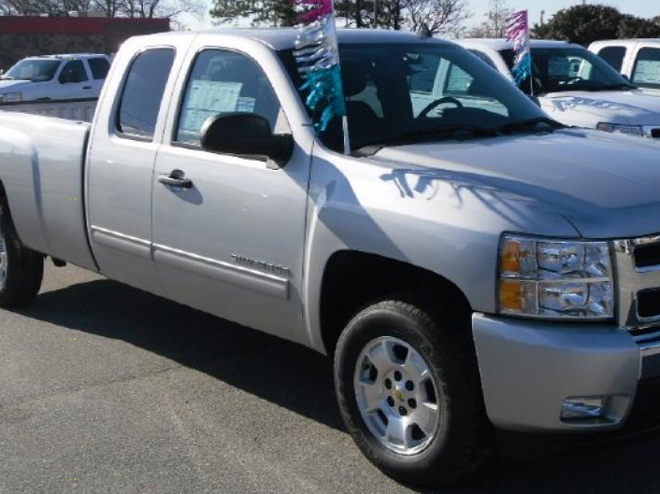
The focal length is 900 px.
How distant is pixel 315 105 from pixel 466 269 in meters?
1.30

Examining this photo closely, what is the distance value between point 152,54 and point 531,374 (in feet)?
10.2

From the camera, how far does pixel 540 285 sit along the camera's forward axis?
10.6 ft

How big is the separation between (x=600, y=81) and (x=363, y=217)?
6437mm

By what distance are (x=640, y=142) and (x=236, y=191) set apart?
2.00 metres

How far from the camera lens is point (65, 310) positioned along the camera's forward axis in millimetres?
6637

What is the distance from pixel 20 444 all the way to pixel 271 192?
168cm

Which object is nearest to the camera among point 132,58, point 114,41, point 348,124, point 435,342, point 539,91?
point 435,342

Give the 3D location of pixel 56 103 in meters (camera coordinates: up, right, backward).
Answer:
(1.16, -2.20, -7.31)

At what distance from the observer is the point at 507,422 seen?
3.35m

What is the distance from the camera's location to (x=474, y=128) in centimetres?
451

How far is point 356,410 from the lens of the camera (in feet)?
12.9

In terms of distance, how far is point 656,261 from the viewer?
3.31m

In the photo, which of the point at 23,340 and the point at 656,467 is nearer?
the point at 656,467

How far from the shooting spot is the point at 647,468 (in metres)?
3.89

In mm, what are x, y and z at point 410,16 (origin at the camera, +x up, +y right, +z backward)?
(13514, 4732, -52569)

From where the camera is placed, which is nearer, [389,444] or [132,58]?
[389,444]

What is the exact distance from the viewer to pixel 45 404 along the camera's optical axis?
4.81 meters

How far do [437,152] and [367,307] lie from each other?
2.57ft

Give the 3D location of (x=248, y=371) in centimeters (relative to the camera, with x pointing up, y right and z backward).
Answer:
(-72, -47, -525)

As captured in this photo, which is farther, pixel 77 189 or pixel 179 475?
pixel 77 189

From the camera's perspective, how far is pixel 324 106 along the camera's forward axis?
4.28 m

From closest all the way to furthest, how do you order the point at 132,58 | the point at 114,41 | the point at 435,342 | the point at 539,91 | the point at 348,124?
the point at 435,342 < the point at 348,124 < the point at 132,58 < the point at 539,91 < the point at 114,41
